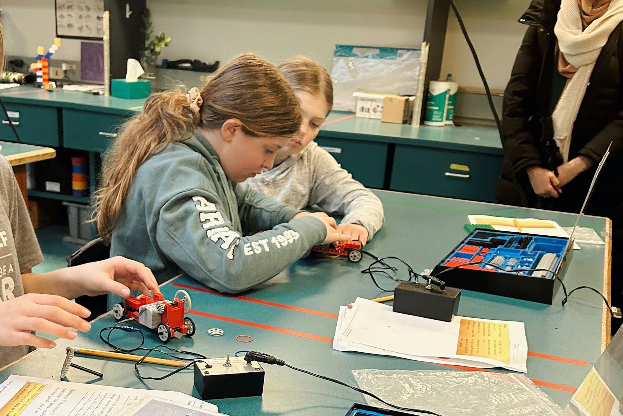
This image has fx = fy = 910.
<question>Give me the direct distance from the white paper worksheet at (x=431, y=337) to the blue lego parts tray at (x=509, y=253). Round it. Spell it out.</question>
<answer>forty centimetres</answer>
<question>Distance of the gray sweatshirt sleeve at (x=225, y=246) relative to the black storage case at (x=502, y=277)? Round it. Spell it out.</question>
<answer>forty-nine centimetres</answer>
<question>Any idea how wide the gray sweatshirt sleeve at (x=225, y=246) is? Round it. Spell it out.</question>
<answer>fourteen centimetres</answer>
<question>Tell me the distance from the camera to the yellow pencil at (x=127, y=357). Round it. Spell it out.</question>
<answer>one hundred twenty-seven centimetres</answer>
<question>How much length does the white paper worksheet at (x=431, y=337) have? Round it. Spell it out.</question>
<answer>twenty-nine centimetres</answer>
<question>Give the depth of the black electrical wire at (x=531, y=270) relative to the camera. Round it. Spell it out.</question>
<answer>one hundred sixty-one centimetres</answer>
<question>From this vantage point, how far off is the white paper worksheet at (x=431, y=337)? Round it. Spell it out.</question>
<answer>one hundred forty-one centimetres</answer>
